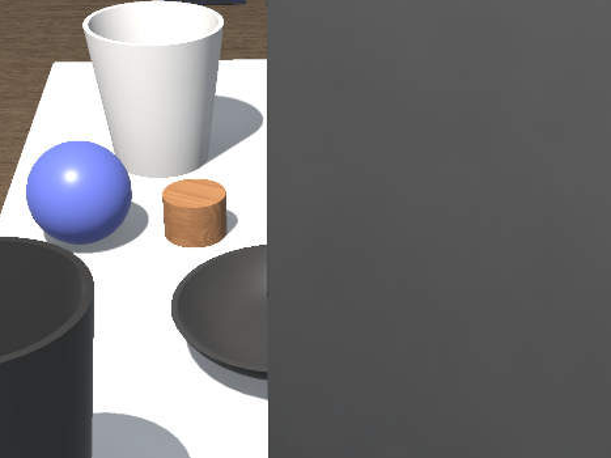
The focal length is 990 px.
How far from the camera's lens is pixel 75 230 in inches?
20.72

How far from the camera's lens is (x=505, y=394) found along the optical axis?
0.935 feet

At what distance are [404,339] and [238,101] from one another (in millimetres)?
455

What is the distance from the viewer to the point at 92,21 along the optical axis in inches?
24.03

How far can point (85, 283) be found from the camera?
0.32 meters

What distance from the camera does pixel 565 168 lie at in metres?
0.24

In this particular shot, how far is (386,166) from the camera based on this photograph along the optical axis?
284 mm

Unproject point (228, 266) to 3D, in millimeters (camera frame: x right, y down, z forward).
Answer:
(-39, 19, 501)

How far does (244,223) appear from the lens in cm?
57.7

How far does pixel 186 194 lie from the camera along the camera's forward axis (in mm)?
553

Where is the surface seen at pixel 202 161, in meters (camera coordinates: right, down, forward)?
(-0.066, -0.043, 0.637)

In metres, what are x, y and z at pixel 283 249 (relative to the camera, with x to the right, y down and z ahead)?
(-0.007, 0.007, 0.328)

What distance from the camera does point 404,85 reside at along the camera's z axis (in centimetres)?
26.8
